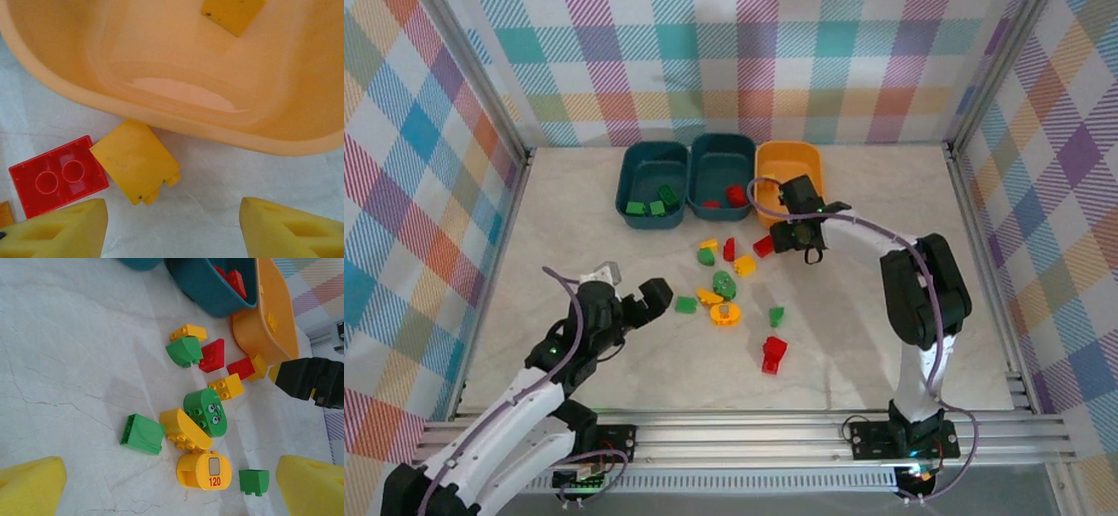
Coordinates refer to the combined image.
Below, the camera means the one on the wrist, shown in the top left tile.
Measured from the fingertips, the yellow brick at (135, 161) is 1.2 in away.
